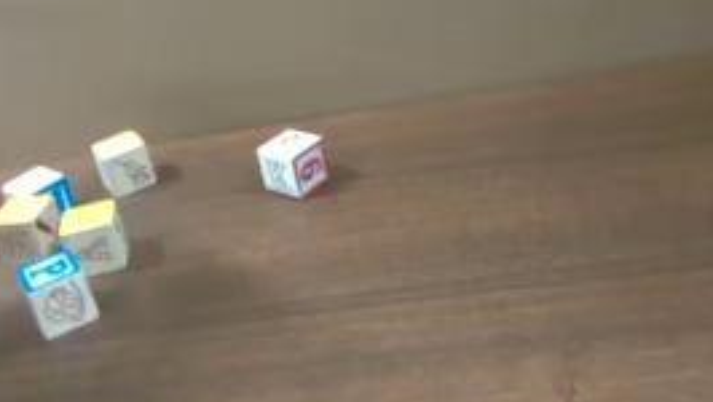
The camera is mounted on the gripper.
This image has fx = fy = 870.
- camera depth of the surface at (443, 368): 38.2 centimetres
- Euclidean distance the surface at (443, 368) to the surface at (210, 172): 26.1 centimetres
- line length the surface at (440, 196) to the surface at (328, 274): 8.8 centimetres
- less depth (the surface at (210, 172) vs the surface at (440, 196)): the surface at (440, 196)
- the surface at (218, 57) depth estimate: 61.6 centimetres
- the surface at (465, 46)/the surface at (328, 274) farther from lens: the surface at (465, 46)
